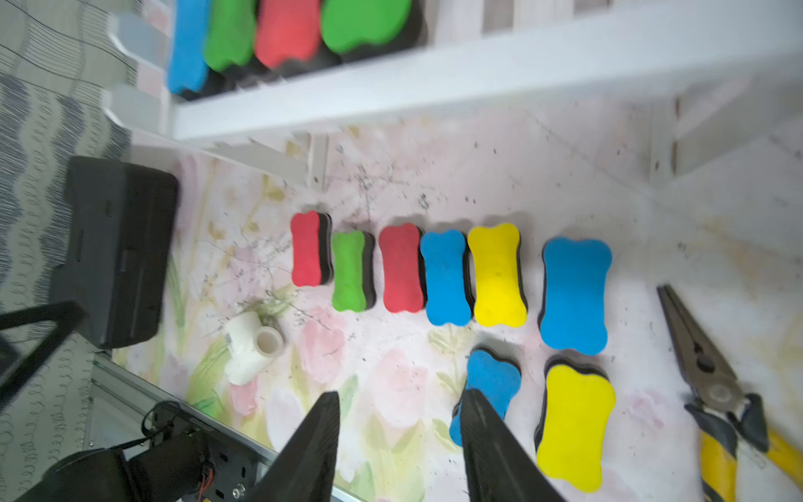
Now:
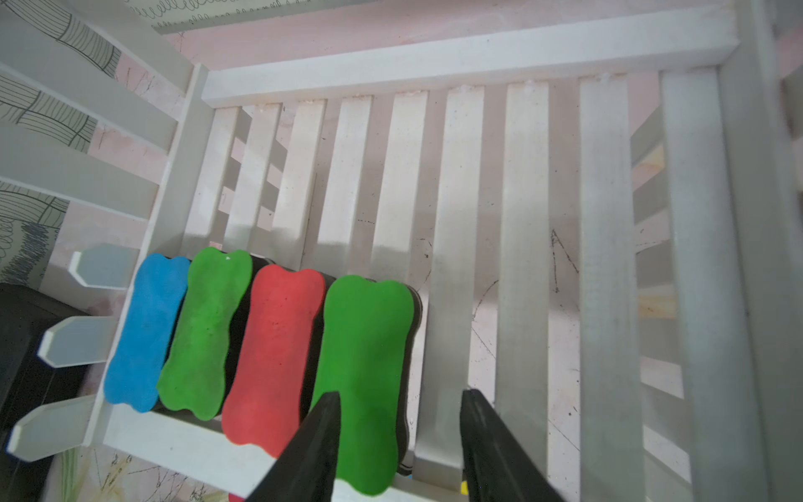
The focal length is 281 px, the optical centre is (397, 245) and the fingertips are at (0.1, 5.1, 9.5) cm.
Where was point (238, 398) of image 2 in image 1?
[266, 25]
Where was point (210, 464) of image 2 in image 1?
[257, 112]
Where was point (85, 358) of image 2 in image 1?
[150, 61]
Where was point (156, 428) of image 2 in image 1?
[208, 109]
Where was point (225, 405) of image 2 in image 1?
[256, 36]
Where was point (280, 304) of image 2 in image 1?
out of view
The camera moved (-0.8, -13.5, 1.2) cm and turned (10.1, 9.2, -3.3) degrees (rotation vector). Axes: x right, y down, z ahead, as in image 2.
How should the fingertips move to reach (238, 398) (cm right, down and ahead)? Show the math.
In image 1: (266, 25)
Lens distortion: small
With the camera's turn undone = (266, 25) rotated by (-10.1, -9.2, 3.3) degrees = (238, 74)
Disparity in y = 74 − 398 = -324 px
Pixels from centre = 74 − 245 = -171 px
Depth = (focal length × move down − pixels from centre × move ahead) / disparity = (281 × (-13.5) − (-171) × 1.2) / (-324) = (-3793.5 − (-205.2)) / (-324) = -3588.3 / (-324) = 11.1 cm
Right of the camera ≈ -6.3 cm
Down from the camera ≈ 5.7 cm
From the fingertips = (right, down, depth) − fingertips = (-6.3, 5.7, 11.1) − (0.1, 5.1, 9.5) = (-6.4, 0.6, 1.6) cm
Would the fingertips close on that exact spot? no
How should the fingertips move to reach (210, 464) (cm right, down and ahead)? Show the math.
In image 1: (257, 112)
Lens distortion: small
With the camera's turn undone = (257, 112) rotated by (-10.1, -9.2, 3.3) degrees = (215, 150)
Disparity in y = 150 − 464 = -314 px
Pixels from centre = 150 − 245 = -95 px
Depth = (focal length × move down − pixels from centre × move ahead) / disparity = (281 × (-13.5) − (-95) × 1.2) / (-314) = (-3793.5 − (-114)) / (-314) = -3679.5 / (-314) = 11.7 cm
Right of the camera ≈ -7.8 cm
Down from the camera ≈ 8.5 cm
From the fingertips = (right, down, depth) − fingertips = (-7.8, 8.5, 11.7) − (0.1, 5.1, 9.5) = (-7.9, 3.4, 2.2) cm
Would the fingertips close on that exact spot? no
